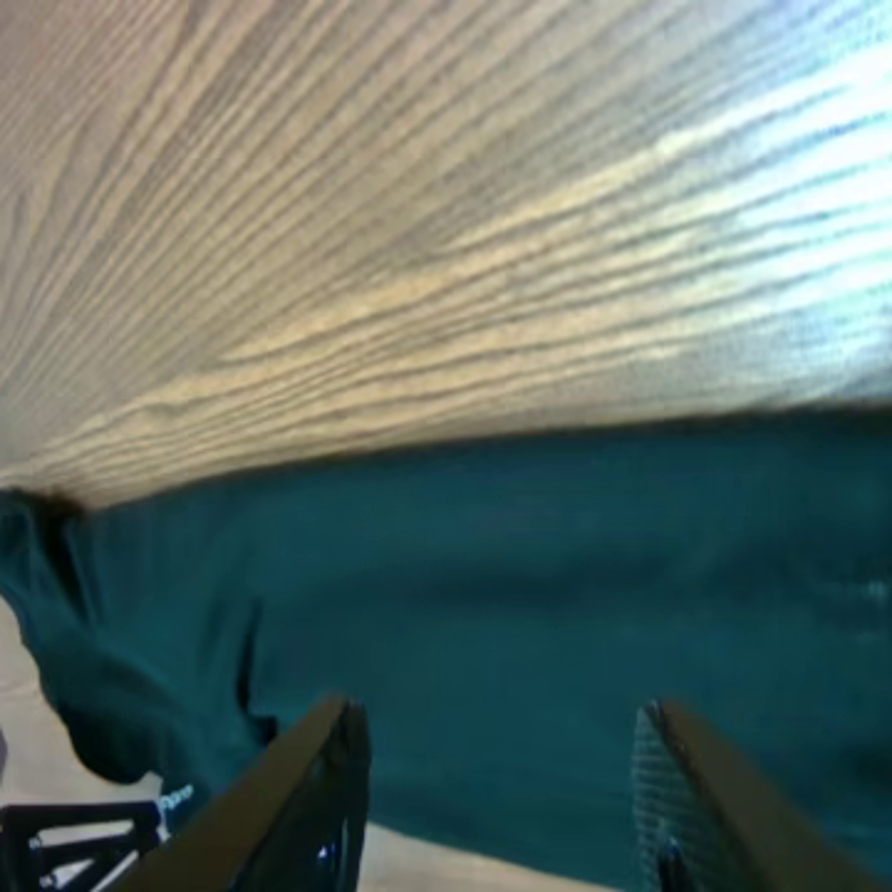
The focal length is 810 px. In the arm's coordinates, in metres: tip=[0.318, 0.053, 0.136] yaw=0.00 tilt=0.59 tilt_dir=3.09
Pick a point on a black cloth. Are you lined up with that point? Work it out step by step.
Black cloth: pixel (883, 581)
Going straight down, the gripper lands at: (817, 398)
Offset right in the image ≈ 0.026 m
Offset up in the image ≈ -0.037 m
Image right, in the arm's axes = (cos(yaw), sin(yaw)) = (cos(0.00), sin(0.00)) = (1.000, 0.000)
Image up, in the arm's axes = (-sin(yaw), cos(yaw)) = (0.000, 1.000)
Move = offset right × image right + offset up × image up = 0.026 × (1.000, 0.000) + (-0.037) × (0.000, 1.000) = (0.026, -0.037) m
Target = tip + move = (0.318, 0.053) + (0.026, -0.037) = (0.344, 0.016) m
Length of the move = √(0.026² + (-0.037)²) = 0.045 m
Lined up (within 0.02 m)? 0.045 ≥ 0.02, so no
